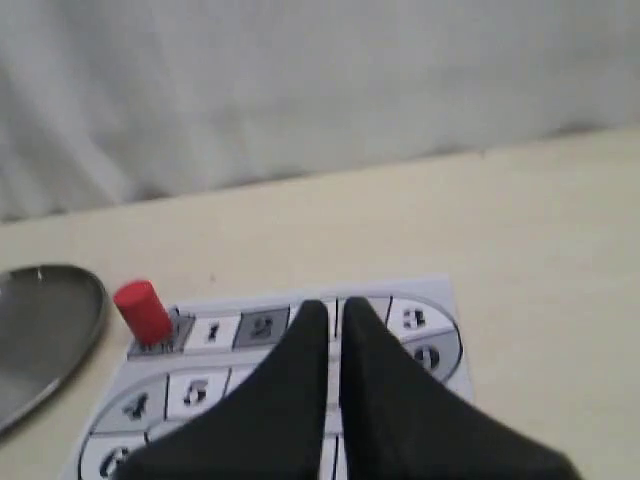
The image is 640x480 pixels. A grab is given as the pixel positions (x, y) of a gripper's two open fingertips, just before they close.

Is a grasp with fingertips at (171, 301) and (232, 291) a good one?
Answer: No

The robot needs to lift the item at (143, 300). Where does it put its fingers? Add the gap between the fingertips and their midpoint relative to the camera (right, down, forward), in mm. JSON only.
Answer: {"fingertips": [[114, 331], [174, 301]], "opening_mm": 56, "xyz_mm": [-157, 86, 448]}

